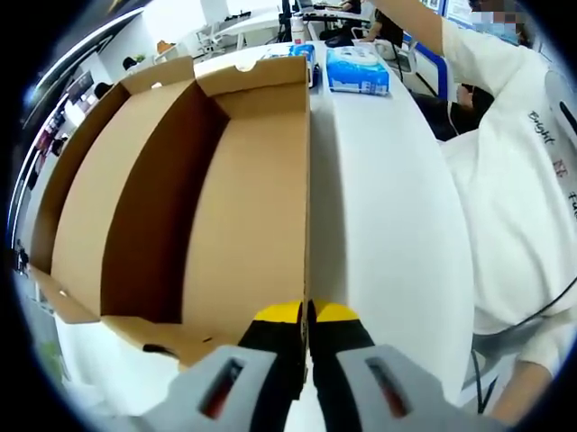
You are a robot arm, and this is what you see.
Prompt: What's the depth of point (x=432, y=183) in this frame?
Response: That's 7.2 in.

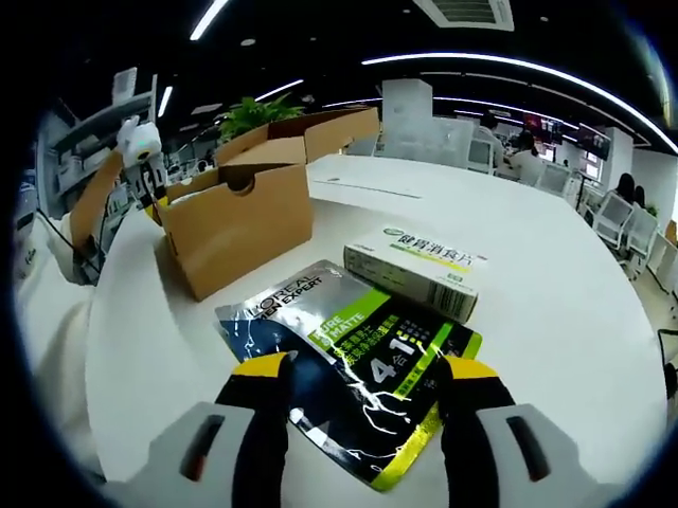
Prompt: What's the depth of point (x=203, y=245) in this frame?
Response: That's 6.1 in.

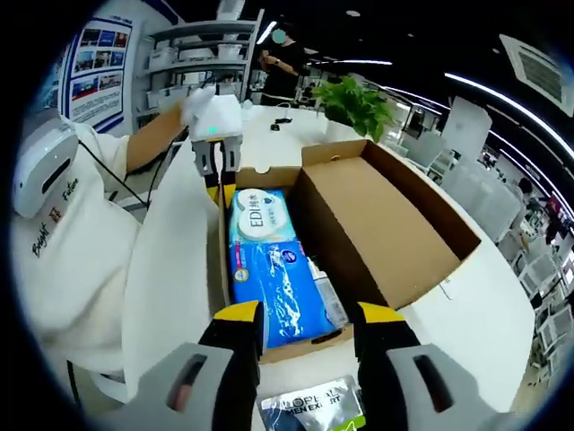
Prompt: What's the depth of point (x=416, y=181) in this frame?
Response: That's 10.6 in.

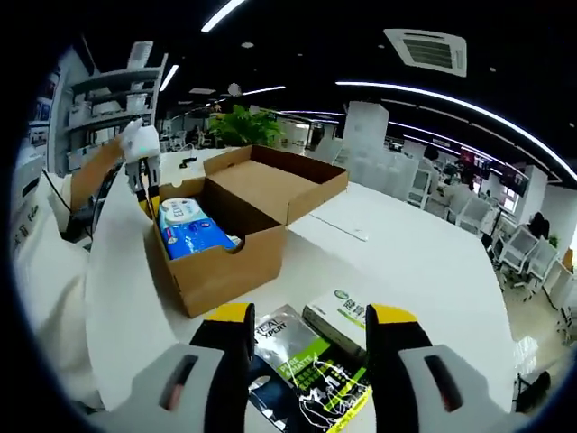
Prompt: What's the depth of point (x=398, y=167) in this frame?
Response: That's 38.5 in.

